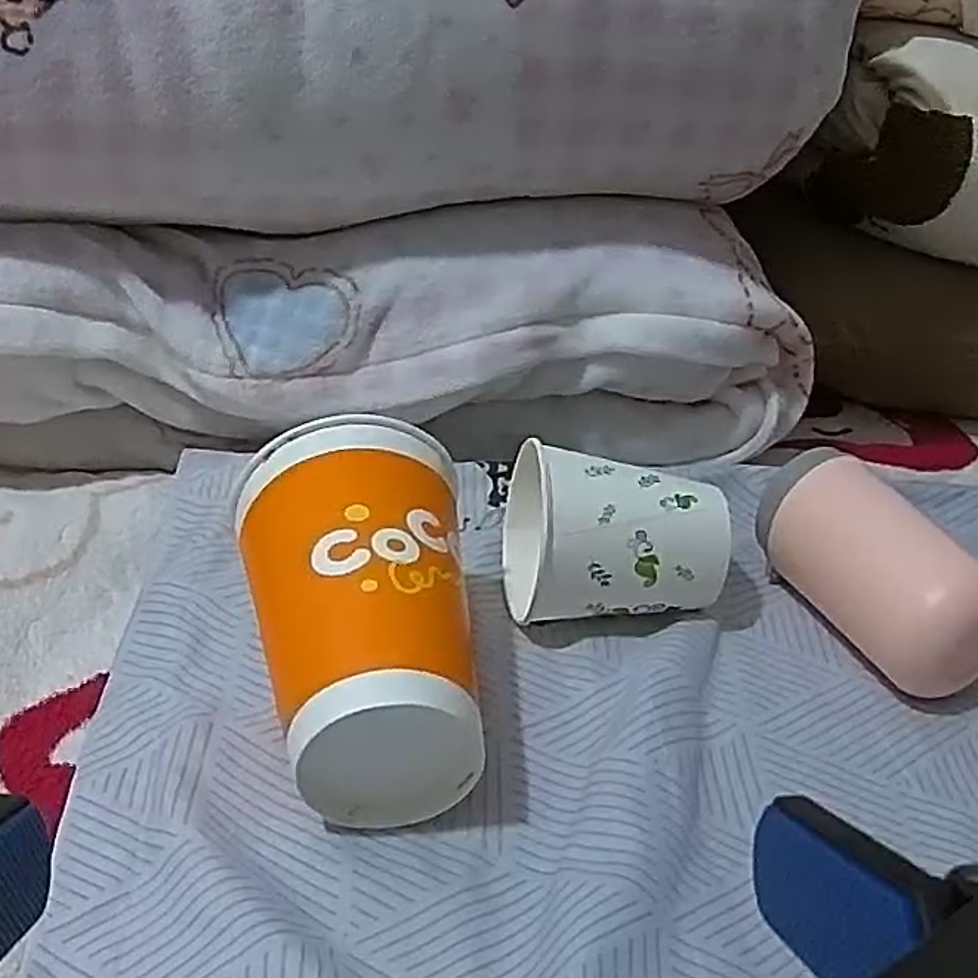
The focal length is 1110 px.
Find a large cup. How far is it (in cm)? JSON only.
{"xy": [346, 512], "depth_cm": 36.7}
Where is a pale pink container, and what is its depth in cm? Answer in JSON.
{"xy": [848, 539], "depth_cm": 41.3}
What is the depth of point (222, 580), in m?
0.45
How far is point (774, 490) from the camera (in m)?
0.45
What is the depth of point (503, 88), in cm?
44.9
